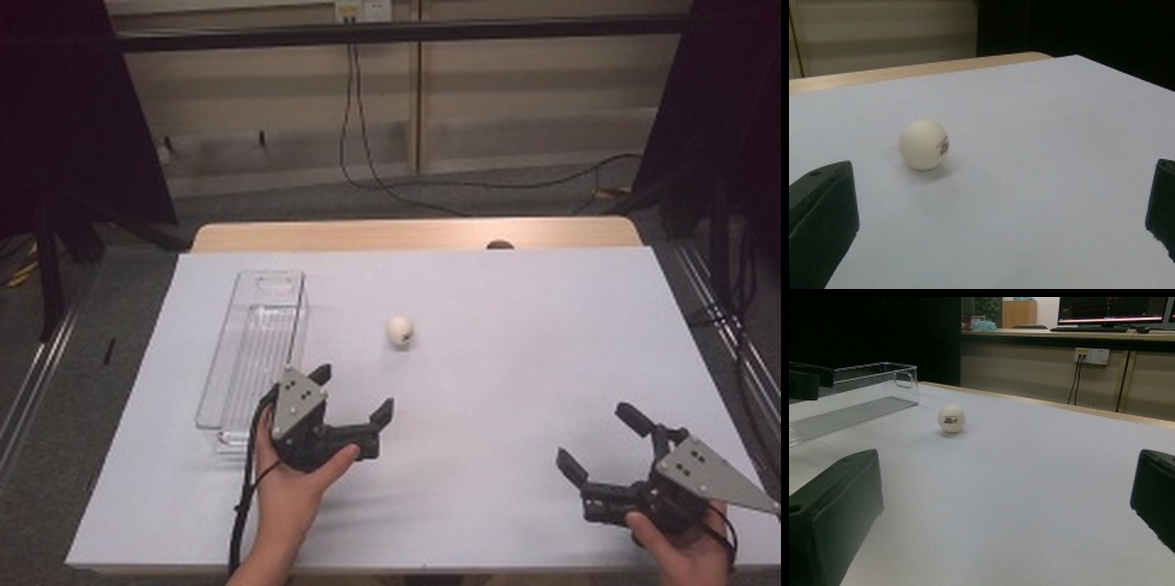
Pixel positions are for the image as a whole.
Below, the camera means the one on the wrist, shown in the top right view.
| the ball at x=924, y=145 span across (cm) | 3.7 |
